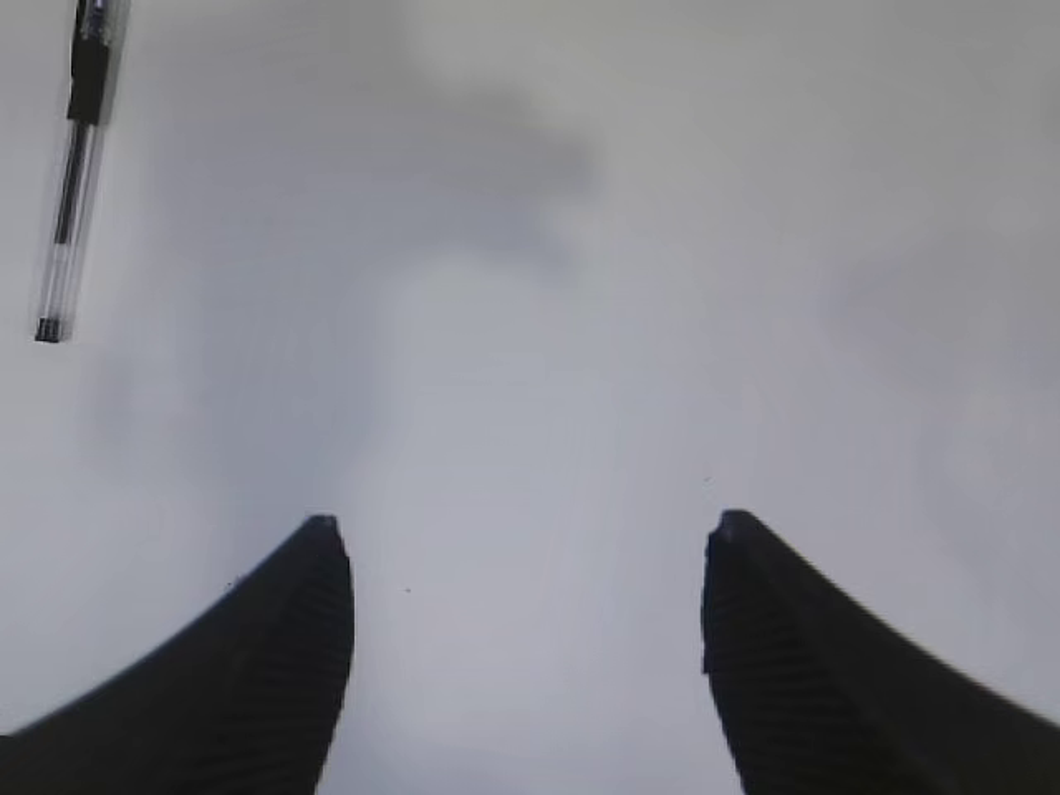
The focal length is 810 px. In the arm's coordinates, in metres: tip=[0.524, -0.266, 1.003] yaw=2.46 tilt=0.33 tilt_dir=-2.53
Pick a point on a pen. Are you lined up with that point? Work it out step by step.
Pen: pixel (101, 33)
Where the gripper would land: (467, 372)
Offset right in the picture ≈ -0.133 m
Offset up in the picture ≈ 0.128 m
Picture right, in the arm's axes = (cos(yaw), sin(yaw)) = (cos(2.46), sin(2.46)) = (-0.777, 0.630)
Picture up, in the arm's axes = (-sin(yaw), cos(yaw)) = (-0.630, -0.777)
Move = offset right * picture right + offset up * picture up = -0.133 * (-0.777, 0.630) + 0.128 * (-0.630, -0.777) = (0.023, -0.183) m
Goal = tip + move = (0.524, -0.266) + (0.023, -0.183) = (0.547, -0.449) m
Length of the move = sqrt(0.023^2 + (-0.183)^2) = 0.184 m
Lined up (within 0.02 m)? 0.184 >= 0.02, so no
